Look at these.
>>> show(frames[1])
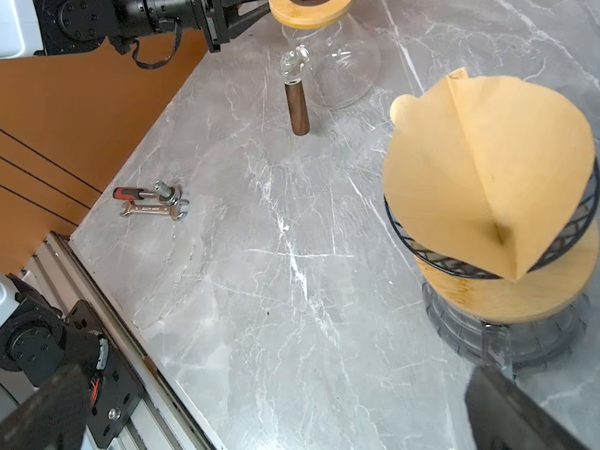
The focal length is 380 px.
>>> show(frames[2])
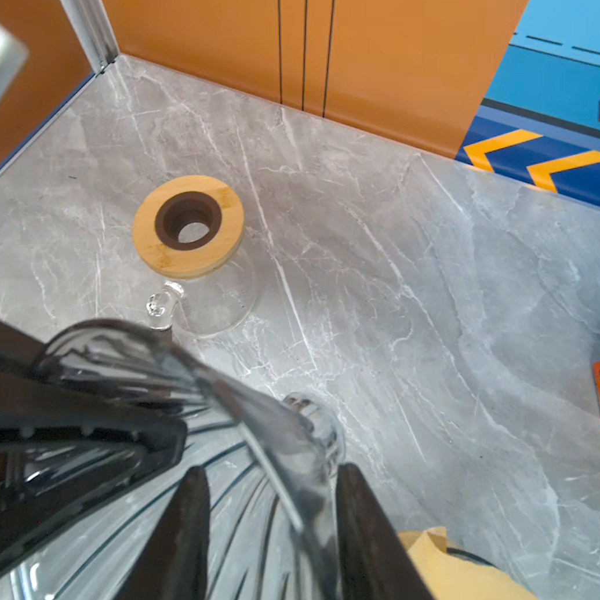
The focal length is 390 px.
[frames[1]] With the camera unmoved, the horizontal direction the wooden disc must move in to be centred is left.
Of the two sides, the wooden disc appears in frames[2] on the left.
